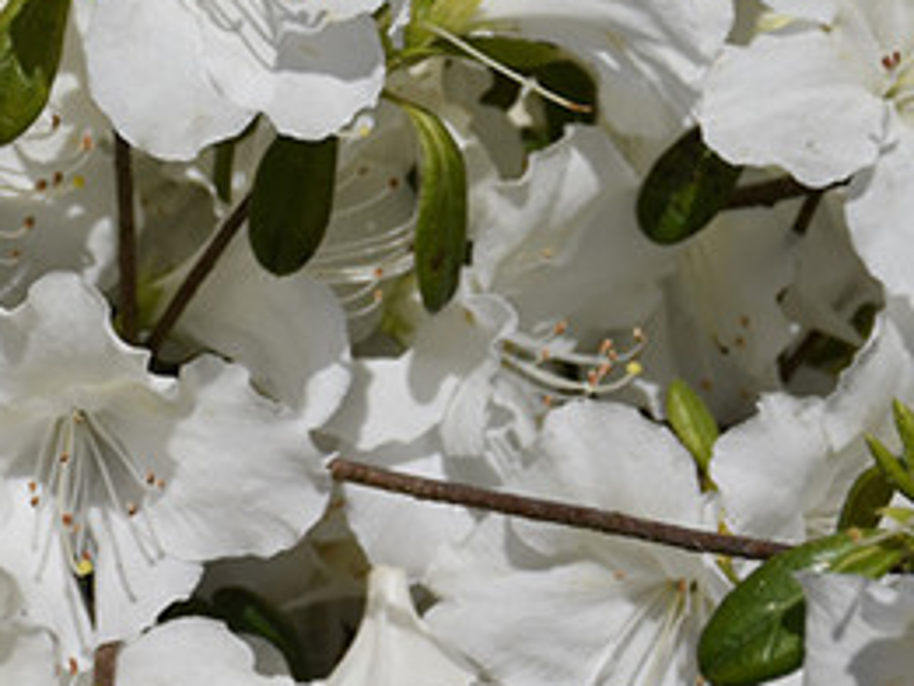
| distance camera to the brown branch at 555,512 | 48 centimeters |
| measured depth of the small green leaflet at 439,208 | 49 centimeters |
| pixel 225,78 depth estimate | 47 centimeters |
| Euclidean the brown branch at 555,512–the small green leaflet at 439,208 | 4 centimeters |
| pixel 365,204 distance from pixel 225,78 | 5 centimeters |
